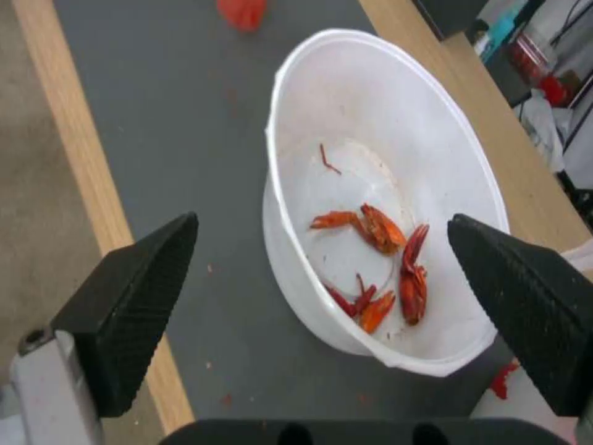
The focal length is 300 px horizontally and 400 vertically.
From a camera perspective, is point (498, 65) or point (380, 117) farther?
point (498, 65)

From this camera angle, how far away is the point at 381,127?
0.33 meters

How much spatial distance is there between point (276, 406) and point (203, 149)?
184 mm

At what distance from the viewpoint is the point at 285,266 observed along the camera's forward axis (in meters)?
0.23

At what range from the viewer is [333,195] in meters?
0.33

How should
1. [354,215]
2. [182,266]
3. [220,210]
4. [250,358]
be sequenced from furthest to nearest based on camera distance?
[354,215], [220,210], [250,358], [182,266]

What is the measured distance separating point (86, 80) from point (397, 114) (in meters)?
0.30

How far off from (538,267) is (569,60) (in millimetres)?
2770

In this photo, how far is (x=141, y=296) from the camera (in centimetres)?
8.2

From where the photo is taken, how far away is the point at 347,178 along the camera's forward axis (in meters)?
0.34

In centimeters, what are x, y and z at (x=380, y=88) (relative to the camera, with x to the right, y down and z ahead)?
(8.7, -10.5, 31.5)

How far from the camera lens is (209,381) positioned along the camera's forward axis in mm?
225

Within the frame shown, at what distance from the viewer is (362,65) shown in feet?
0.99

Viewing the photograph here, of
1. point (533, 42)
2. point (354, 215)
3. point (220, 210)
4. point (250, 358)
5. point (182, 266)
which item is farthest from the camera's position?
point (533, 42)

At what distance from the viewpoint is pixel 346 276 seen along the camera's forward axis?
301 mm

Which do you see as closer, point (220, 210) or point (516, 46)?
point (220, 210)

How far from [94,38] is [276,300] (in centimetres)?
25.2

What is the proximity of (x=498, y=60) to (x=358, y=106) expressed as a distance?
86.5 centimetres

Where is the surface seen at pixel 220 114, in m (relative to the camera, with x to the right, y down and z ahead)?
(-0.079, -0.083, 0.308)

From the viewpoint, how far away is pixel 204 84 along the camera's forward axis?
31.2cm

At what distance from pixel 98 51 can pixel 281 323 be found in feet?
0.83

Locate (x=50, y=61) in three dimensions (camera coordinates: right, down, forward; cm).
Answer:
(-21.3, -10.4, 25.8)

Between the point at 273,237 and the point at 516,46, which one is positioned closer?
the point at 273,237
